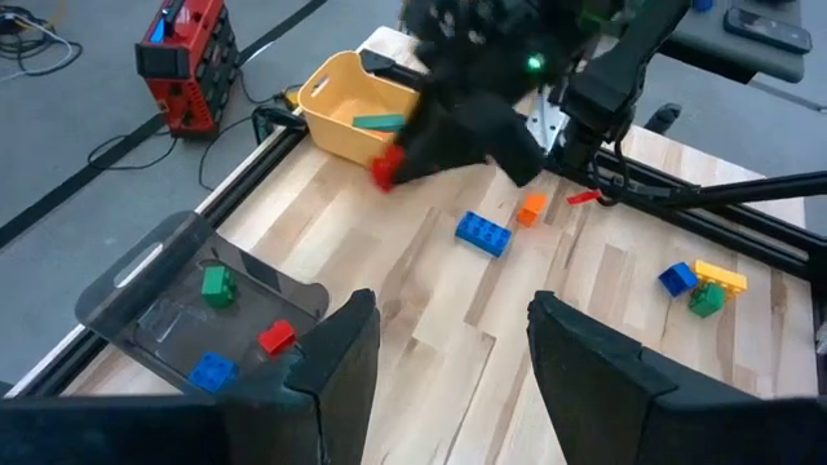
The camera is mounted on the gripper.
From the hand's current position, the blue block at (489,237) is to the right.
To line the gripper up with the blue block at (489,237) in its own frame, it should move 3.1 inches to the right and 4.9 inches down.
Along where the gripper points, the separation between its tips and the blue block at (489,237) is 15.7 inches.
